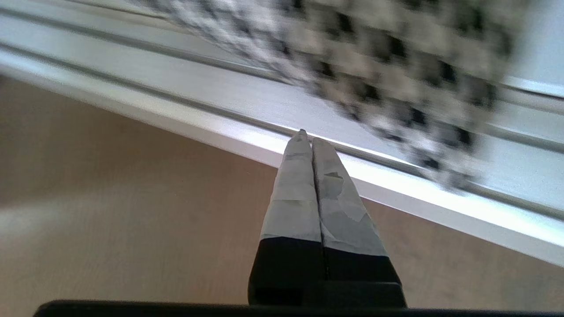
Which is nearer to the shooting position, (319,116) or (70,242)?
(319,116)

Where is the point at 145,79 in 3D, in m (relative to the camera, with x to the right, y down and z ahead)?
(-0.141, -0.081, 0.286)

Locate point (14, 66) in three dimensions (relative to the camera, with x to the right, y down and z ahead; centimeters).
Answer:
(-33.5, -11.6, 34.9)

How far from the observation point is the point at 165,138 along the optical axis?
367mm

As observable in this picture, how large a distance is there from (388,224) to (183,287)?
0.889 feet

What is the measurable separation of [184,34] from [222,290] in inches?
11.58

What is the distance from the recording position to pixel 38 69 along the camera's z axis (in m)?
0.336

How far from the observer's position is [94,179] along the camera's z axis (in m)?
0.409

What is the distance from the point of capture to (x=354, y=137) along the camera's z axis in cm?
22.3

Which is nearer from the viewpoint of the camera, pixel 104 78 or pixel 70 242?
pixel 104 78

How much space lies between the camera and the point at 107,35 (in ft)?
0.983

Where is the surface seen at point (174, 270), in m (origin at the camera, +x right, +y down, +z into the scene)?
(-0.144, 0.146, 0.372)

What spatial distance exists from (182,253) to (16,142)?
350 millimetres

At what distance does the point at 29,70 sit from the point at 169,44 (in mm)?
209

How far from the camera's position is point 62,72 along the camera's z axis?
32.2 cm

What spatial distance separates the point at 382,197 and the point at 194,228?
0.242 m

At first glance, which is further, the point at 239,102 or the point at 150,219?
the point at 150,219

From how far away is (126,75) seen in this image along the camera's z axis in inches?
11.55

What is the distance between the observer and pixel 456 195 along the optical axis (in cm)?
20.5

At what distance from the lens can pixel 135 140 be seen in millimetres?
382

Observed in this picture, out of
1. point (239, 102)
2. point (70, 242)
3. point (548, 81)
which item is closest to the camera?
point (548, 81)

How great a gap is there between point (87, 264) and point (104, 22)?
34.1 centimetres

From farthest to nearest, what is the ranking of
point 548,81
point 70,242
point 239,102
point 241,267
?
point 70,242 → point 241,267 → point 239,102 → point 548,81
